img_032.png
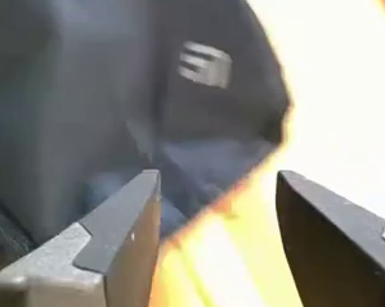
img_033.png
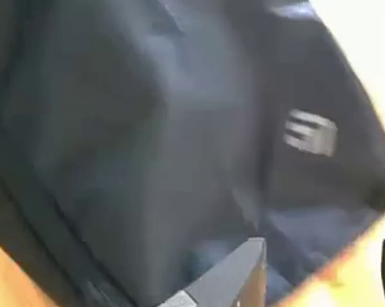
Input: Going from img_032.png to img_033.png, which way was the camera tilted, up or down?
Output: Up.
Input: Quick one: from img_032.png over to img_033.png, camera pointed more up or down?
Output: Up.
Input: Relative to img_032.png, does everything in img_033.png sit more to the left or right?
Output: Right.
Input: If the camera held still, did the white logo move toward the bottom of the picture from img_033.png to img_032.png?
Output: No.
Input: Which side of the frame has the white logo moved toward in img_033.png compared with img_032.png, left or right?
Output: Right.
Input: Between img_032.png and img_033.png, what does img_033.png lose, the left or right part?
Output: Right.
